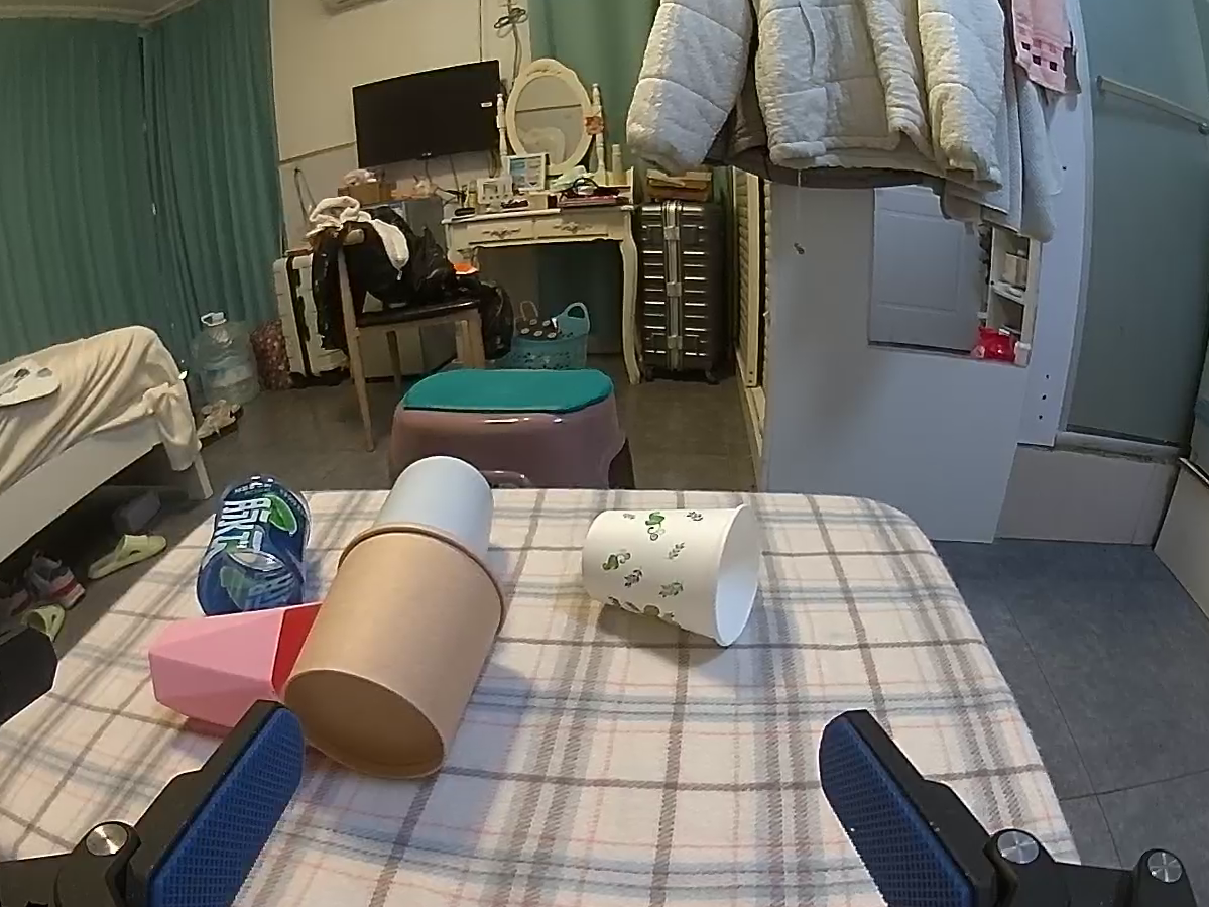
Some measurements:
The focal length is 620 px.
### What length does the white cup near 685,568 have?
Approximately 9.9 cm.

### For a two-finger grasp, how wide is the brown paper cup near 393,655?
Approximately 7.3 cm.

### Checking: how far is the mauve stool from my camera right now?
Approximately 79.9 cm.

### Which of the white cup near 685,568 and the brown paper cup near 393,655 is at the front, depth-wise?
The brown paper cup.

### Does the white cup near 685,568 fit in 4 cm of space side to side? Return a boolean.
False

